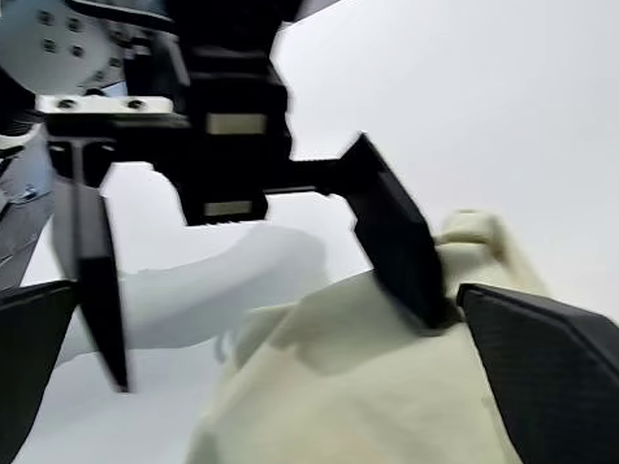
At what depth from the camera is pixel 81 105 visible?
0.145 m

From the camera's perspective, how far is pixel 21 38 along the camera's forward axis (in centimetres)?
21.6

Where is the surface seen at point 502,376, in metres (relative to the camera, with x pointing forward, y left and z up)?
(0.084, -0.040, -0.030)

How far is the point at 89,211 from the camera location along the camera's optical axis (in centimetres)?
11.4

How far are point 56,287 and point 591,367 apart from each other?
0.101m

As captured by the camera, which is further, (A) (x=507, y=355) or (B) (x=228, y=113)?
(B) (x=228, y=113)

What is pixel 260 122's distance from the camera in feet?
0.544

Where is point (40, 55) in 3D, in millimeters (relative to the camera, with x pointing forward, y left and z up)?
(222, 153, 101)

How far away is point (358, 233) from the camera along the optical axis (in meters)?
0.190

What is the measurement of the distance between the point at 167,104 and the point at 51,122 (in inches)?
1.75

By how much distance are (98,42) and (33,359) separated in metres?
0.213

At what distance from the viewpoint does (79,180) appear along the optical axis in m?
0.128

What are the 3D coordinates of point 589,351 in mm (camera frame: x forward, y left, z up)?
(63, -42, -18)

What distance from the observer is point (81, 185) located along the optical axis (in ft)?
0.407

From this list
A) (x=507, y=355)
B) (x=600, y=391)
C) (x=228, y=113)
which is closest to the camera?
(x=600, y=391)

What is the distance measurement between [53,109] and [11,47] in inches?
4.88

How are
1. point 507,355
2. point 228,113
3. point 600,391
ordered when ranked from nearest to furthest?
point 600,391
point 507,355
point 228,113

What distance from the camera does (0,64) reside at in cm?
22.0

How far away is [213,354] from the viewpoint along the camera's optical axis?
0.206 metres

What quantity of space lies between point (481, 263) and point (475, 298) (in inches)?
3.07
